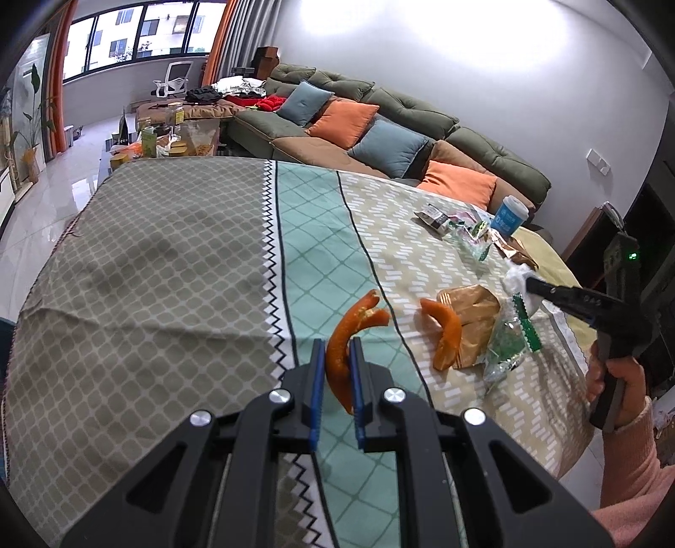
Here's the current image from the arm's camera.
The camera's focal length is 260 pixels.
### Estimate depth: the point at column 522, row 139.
Roughly 1.136 m

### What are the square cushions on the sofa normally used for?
Leaning on or resting against

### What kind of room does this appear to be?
It appears to be a living room with a long sofa and a wide window.

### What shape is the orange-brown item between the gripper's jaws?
It is long and curved, with a split at its upper end.

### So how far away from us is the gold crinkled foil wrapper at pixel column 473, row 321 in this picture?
Roughly 0.198 m

